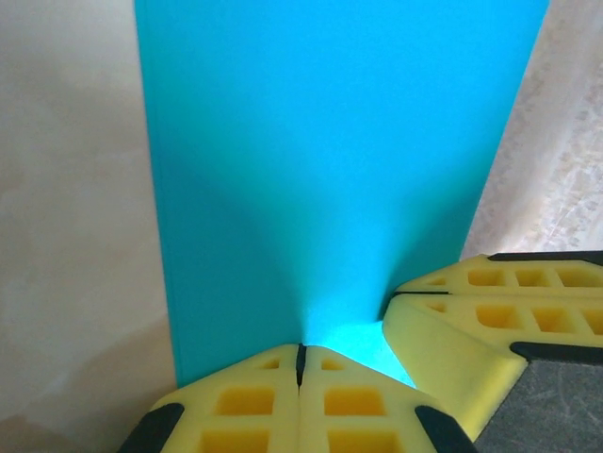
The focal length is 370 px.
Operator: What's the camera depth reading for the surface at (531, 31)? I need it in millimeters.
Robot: 107 millimetres.
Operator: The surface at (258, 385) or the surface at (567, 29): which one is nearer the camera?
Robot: The surface at (258, 385).
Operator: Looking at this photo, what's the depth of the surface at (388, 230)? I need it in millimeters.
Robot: 98 millimetres.
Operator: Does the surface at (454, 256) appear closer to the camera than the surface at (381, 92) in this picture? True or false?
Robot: False.
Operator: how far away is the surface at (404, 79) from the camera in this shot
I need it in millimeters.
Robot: 79 millimetres.
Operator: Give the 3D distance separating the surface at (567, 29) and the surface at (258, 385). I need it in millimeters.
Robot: 149 millimetres.
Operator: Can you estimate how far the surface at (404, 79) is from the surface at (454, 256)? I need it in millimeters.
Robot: 79 millimetres.
